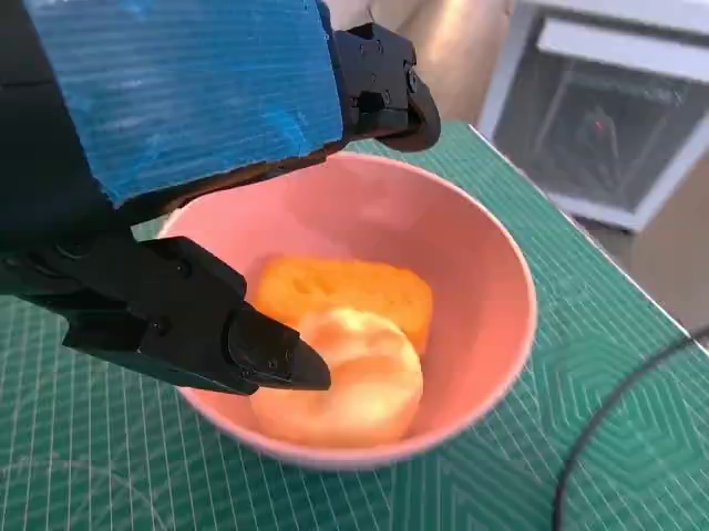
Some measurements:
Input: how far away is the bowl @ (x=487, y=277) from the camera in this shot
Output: The bowl @ (x=487, y=277) is at a depth of 0.259 meters.
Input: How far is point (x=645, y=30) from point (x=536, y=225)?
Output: distance from point (x=645, y=30) to point (x=536, y=225) is roughly 0.620 meters
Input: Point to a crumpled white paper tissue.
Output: This image doesn't seem to have a crumpled white paper tissue in it.
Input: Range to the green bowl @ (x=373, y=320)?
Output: I'd need a view that shows the green bowl, and this one doesn't.
